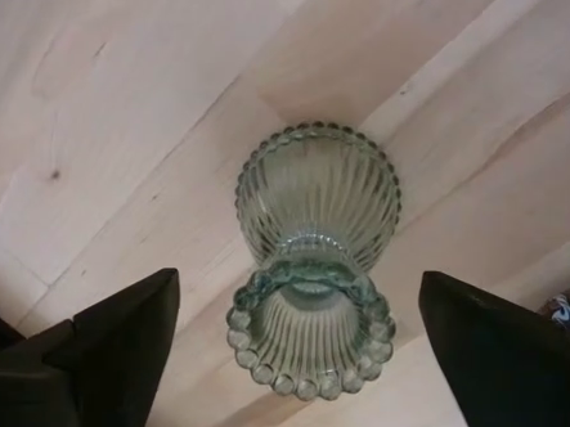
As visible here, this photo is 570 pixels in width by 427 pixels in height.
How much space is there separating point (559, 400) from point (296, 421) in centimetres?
18.5

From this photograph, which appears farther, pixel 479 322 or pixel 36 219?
pixel 36 219

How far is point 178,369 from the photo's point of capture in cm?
22.1

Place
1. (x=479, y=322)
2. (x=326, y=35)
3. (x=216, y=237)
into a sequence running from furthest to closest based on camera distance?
1. (x=216, y=237)
2. (x=326, y=35)
3. (x=479, y=322)

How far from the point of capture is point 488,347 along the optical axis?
0.081 m

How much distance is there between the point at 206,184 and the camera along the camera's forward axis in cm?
18.1

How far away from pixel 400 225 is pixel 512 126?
0.056m

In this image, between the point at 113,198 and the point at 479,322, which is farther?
the point at 113,198

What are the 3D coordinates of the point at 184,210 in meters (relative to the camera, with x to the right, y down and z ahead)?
(-0.046, -0.001, 0.186)

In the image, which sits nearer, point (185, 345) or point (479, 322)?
point (479, 322)

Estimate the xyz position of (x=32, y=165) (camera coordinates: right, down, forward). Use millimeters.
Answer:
(-117, -22, 185)

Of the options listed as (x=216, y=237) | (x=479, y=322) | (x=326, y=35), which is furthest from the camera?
(x=216, y=237)

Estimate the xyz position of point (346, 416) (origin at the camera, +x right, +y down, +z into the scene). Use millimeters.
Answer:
(32, 107, 222)

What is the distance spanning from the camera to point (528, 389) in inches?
2.83

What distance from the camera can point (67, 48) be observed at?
0.164 metres

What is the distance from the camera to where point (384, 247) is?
17.2 cm

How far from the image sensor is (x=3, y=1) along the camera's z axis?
0.160 m

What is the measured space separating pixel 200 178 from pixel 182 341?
0.297 ft

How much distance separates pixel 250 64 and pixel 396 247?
0.098 m

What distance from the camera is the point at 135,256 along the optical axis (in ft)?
0.649

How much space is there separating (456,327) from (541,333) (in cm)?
2.0

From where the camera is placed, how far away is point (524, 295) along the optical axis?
187 millimetres

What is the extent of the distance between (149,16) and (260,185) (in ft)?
0.257
